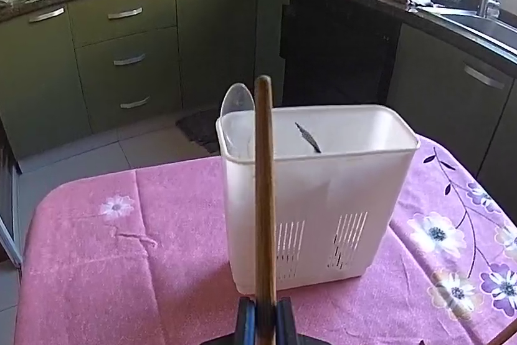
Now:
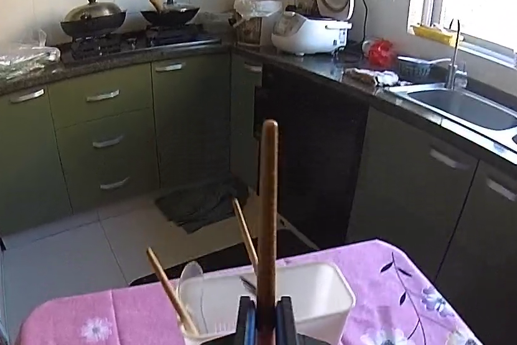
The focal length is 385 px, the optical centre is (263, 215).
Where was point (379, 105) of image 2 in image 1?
[412, 21]
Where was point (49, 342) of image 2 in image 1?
[63, 223]
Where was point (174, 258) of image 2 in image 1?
hidden
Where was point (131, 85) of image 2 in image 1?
[154, 3]
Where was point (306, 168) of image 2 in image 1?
[334, 86]
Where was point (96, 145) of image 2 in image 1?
[117, 63]
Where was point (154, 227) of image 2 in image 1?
[175, 146]
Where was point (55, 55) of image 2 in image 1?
out of view
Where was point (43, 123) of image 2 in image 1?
[63, 42]
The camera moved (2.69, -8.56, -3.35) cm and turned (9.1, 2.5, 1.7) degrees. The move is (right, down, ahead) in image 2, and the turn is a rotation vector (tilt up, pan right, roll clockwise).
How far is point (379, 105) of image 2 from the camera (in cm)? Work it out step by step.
Match in image 1: (412, 21)
Lens distortion: too large to triangulate
Depth by eye ≈ 108.6 cm
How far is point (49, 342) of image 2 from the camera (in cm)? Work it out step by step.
Match in image 1: (63, 223)
Lens distortion: too large to triangulate
Depth by eye ≈ 42.6 cm
